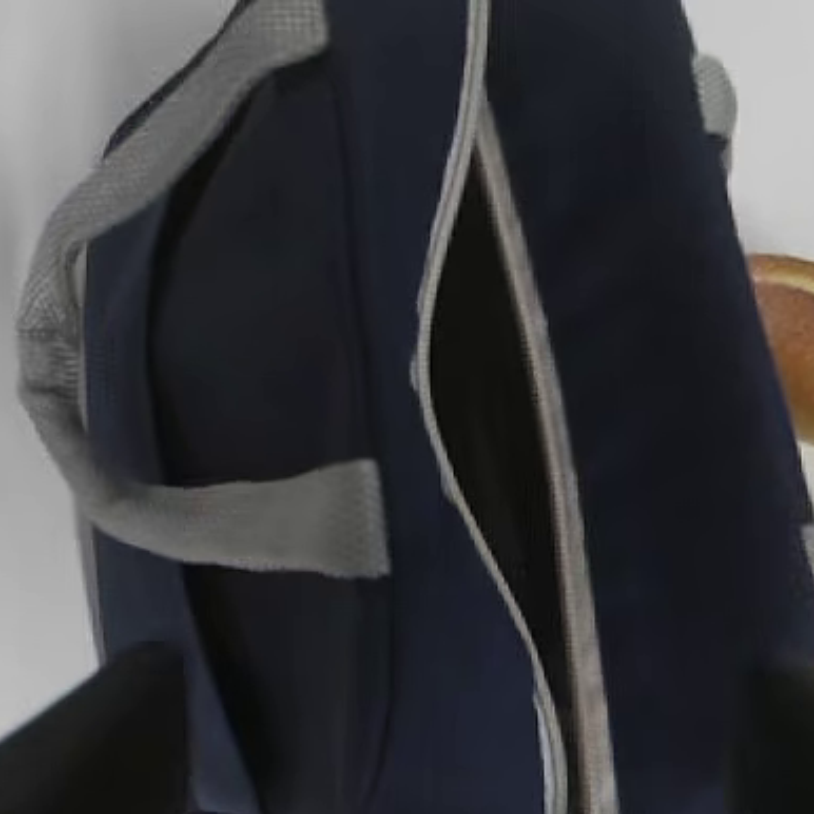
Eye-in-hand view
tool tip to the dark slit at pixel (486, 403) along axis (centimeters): 6.1
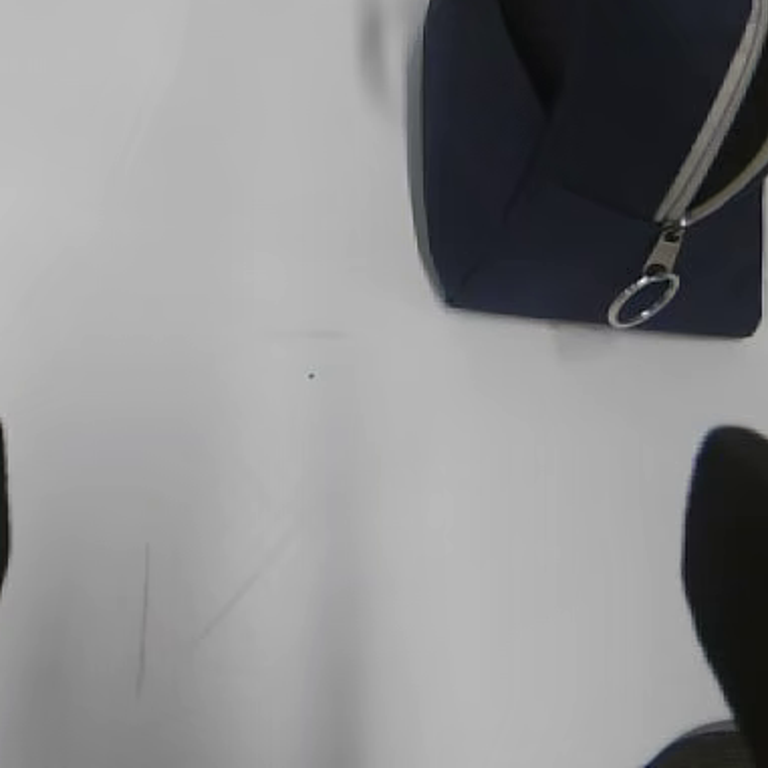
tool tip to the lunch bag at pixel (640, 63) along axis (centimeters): 20.8
